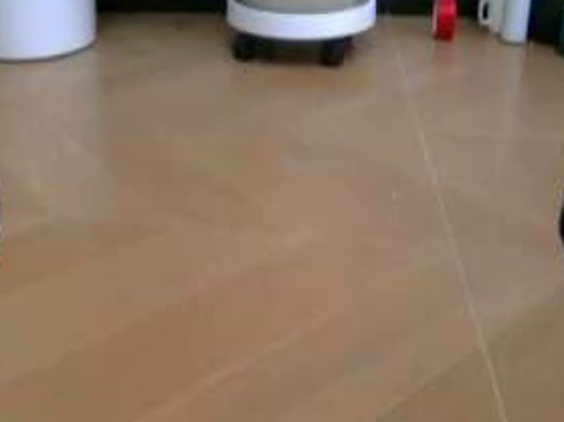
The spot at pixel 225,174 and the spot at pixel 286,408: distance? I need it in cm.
~50.7 centimeters
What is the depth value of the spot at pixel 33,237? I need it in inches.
Somewhere near 38.0 inches.
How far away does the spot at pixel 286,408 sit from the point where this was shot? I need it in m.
Its depth is about 0.704 meters.
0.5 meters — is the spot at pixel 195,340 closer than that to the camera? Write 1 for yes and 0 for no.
0
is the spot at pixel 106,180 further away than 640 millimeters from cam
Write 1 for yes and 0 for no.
1
